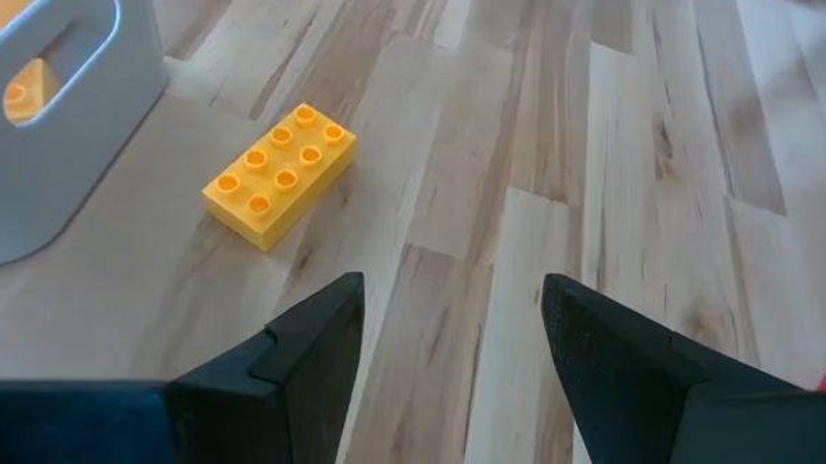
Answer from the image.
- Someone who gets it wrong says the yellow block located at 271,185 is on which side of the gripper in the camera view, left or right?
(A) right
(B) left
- (A) right
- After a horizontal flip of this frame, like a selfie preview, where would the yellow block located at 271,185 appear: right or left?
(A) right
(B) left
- (A) right
